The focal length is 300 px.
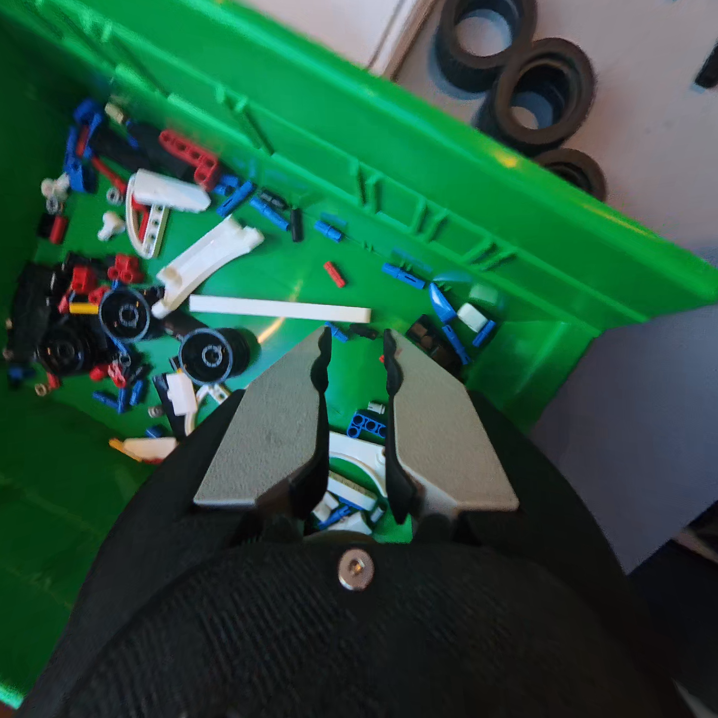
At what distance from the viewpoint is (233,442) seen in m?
0.077

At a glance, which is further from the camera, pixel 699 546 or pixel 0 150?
pixel 699 546

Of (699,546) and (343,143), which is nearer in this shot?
(343,143)

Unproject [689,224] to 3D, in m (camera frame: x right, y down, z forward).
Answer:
(0.166, -0.068, 0.152)

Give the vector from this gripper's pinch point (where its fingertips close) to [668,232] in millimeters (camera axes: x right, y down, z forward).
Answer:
(158, -50, 1)

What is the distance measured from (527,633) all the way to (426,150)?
9.3 centimetres

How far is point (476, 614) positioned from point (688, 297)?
82 mm

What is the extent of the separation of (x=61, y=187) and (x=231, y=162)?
0.349 feet

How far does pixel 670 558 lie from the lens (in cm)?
19.8

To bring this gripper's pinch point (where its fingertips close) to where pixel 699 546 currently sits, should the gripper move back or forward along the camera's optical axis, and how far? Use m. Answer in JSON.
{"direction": "forward", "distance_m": 0.045}

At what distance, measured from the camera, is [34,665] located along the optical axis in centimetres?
10.6

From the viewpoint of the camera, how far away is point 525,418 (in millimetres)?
123

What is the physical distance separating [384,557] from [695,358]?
20.9 centimetres

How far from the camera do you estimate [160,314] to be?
0.536 feet

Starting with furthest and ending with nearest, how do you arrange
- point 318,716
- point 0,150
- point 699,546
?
point 699,546
point 0,150
point 318,716

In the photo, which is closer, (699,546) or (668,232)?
(668,232)

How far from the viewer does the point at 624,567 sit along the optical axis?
0.592 feet

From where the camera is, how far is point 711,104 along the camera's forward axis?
0.144 m

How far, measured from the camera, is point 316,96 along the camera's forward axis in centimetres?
7.3

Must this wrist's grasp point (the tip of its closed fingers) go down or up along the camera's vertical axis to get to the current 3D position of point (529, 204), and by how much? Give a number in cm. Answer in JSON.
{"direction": "up", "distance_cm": 2.0}

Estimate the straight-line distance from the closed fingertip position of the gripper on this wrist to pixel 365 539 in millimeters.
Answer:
128

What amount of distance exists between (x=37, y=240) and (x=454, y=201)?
0.240 meters

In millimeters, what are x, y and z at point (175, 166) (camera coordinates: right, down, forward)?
(-97, -102, 160)

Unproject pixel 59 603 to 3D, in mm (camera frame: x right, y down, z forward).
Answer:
(-121, 99, 122)

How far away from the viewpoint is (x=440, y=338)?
165 mm

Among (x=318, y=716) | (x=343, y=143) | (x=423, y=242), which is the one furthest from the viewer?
(x=423, y=242)

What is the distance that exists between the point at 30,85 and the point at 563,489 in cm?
27.1
